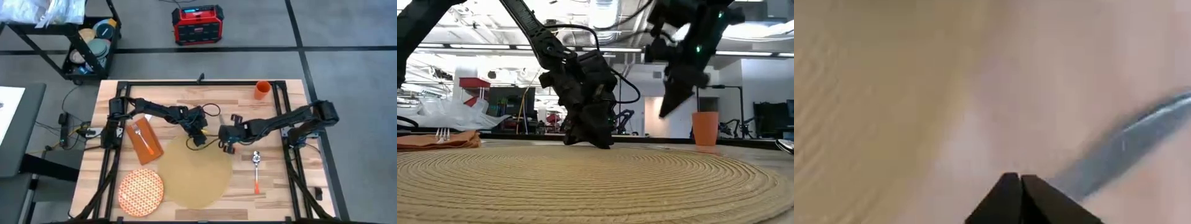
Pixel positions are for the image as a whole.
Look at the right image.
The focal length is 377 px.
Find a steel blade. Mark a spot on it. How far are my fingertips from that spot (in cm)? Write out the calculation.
Where the fingertips would meet: pixel (1025, 193), depth ≈ 10.9 cm
Steel blade: pixel (1136, 139), depth ≈ 20.2 cm
Forward = object depth - fingertip depth = 20.2 - 10.9 = 9.3 cm
Right of the fingertips ≈ 6.9 cm
Down from the fingertips ≈ -1.3 cm
Straight-line distance = √(forward² + right² + down²) = √(9.3² + 6.9² + (-1.3)²) = 11.7 cm
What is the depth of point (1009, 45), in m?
0.19
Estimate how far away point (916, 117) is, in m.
0.17
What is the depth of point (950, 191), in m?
0.17
